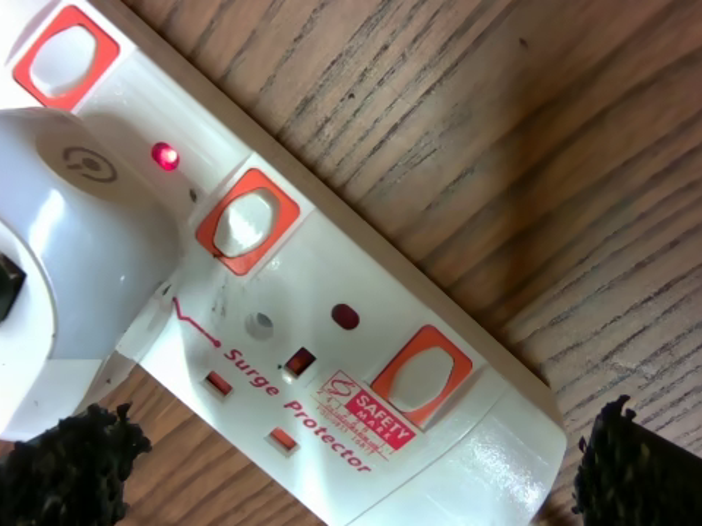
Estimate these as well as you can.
The alignment correction needed for the white rounded adapter at pixel [43, 278] in the end effector's frame is 5.3 cm to the left and 3.5 cm up.
